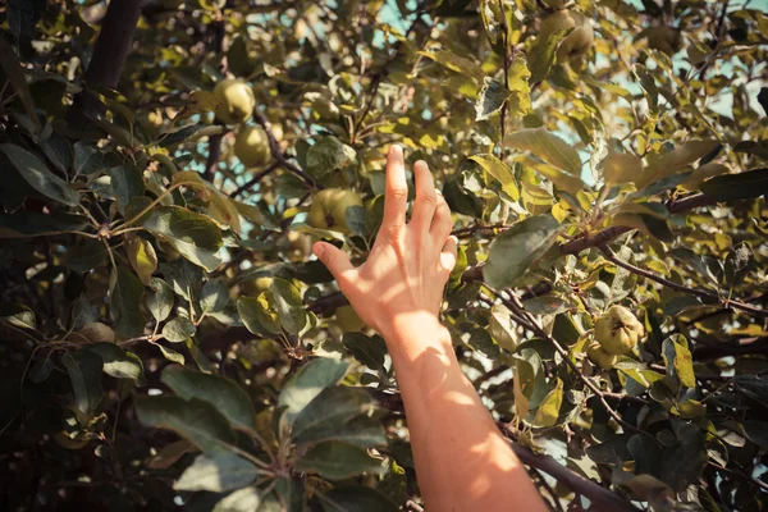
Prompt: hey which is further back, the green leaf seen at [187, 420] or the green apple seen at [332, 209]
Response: green apple

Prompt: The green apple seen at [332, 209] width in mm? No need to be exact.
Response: 62

